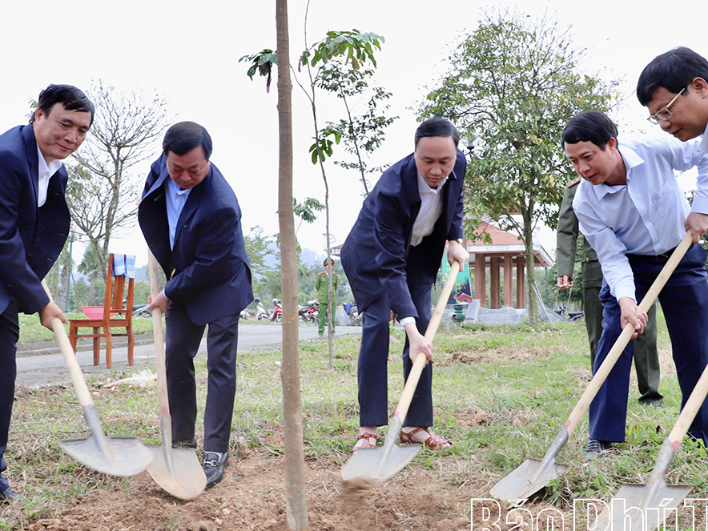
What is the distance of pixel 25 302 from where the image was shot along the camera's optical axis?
8.98 ft

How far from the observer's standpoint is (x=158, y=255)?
10.7 ft

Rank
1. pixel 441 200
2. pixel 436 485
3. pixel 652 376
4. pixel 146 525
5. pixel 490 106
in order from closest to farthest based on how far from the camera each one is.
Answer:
pixel 146 525 → pixel 436 485 → pixel 441 200 → pixel 652 376 → pixel 490 106

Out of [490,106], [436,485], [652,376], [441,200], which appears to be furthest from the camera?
[490,106]

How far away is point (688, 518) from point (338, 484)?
4.50ft

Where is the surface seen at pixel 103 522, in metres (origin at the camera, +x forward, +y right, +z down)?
(2.37, -0.86, 0.89)

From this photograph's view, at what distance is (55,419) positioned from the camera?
4385 mm

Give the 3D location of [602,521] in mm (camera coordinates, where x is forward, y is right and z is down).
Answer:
(2185, 825, 849)

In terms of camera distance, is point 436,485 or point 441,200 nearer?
point 436,485

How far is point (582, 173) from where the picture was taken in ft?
9.63

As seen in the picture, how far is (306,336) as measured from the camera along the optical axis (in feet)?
51.1

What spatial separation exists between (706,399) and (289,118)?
2.28 metres

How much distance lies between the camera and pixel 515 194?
44.5 feet

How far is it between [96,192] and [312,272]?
3022 cm

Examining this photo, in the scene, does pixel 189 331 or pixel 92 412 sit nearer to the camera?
pixel 92 412

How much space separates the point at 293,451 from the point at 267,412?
2.32m

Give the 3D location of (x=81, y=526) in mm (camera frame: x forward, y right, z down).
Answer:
(2350, -928, 891)

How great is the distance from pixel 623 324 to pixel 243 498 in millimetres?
1776

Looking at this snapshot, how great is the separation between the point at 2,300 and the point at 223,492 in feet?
3.79

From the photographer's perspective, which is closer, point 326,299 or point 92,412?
point 92,412

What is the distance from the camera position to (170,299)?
122 inches

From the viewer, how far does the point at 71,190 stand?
1809cm

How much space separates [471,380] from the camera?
6234 millimetres
